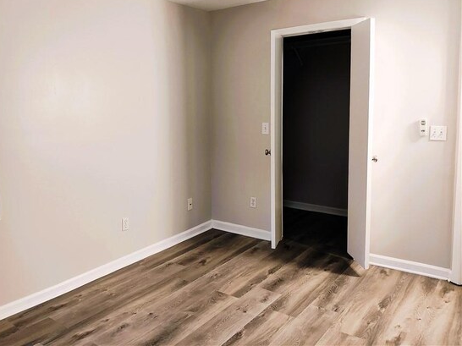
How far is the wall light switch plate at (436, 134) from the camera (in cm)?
312.1
